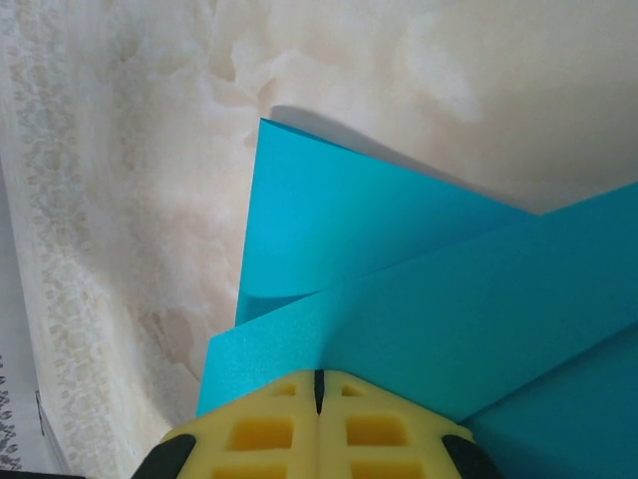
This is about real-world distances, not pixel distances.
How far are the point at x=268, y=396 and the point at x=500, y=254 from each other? 5.0 centimetres
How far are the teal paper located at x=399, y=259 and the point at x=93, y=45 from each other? 19.1 centimetres
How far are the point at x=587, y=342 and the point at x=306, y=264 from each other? 5.6 centimetres
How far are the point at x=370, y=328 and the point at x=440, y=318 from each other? 1.6 centimetres
